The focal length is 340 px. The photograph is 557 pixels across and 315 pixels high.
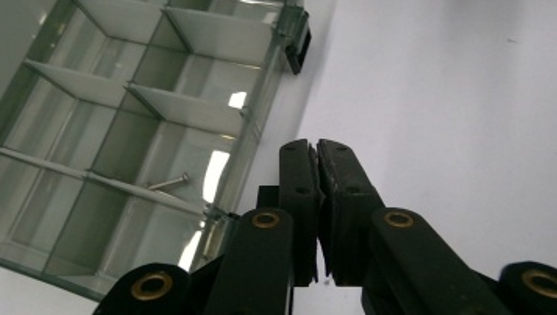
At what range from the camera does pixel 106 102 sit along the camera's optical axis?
21.0 cm

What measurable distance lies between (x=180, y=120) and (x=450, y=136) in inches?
6.06

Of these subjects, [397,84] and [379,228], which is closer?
[379,228]

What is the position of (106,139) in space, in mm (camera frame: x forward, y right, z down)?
(165, -82, -8)

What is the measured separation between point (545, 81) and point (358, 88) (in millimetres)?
106

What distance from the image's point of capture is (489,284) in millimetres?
61

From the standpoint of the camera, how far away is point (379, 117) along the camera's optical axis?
0.194m

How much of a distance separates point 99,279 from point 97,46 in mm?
154

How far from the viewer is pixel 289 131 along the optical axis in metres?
0.198

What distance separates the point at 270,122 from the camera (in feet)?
0.663

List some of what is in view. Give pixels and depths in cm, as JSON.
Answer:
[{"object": "box", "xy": [127, 122], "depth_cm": 17.8}]

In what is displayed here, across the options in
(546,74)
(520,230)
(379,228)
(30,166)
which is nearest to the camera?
(379,228)

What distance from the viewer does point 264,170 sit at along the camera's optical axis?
0.632 ft

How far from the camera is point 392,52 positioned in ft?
0.677

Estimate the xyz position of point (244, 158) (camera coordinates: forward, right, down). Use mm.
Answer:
(174, -17, 1)

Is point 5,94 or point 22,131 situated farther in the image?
point 22,131

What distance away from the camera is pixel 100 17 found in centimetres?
21.5

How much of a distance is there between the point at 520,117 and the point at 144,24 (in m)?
0.223
